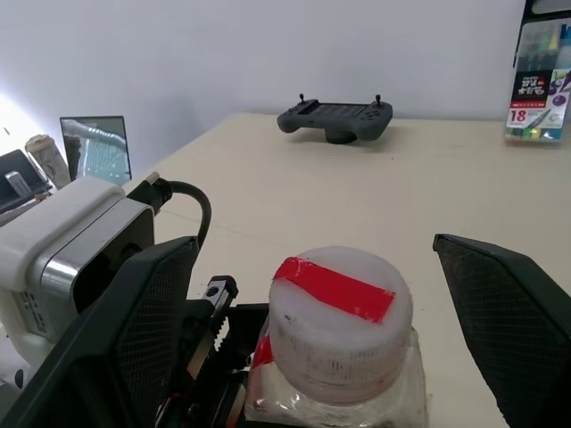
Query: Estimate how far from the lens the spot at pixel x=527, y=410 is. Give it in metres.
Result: 0.065 m
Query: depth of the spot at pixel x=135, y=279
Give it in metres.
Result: 0.070 m
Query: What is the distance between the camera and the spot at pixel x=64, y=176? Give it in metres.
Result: 1.109 m
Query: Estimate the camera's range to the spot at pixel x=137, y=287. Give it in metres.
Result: 0.068 m
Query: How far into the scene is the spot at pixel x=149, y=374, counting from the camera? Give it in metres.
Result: 0.068 m
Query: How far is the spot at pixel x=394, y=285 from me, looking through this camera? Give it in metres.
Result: 0.092 m
